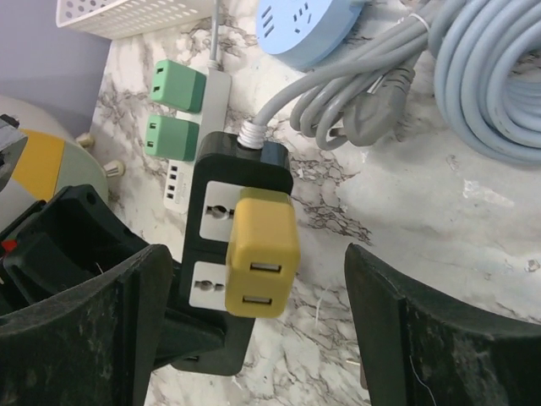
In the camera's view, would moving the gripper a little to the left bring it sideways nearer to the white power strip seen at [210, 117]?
yes

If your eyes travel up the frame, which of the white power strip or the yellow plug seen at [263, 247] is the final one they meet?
the white power strip

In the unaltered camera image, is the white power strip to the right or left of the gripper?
left

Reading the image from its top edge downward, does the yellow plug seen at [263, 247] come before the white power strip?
no

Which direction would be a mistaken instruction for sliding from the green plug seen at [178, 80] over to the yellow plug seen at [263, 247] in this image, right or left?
left

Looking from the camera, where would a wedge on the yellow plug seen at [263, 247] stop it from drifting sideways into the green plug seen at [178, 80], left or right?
left

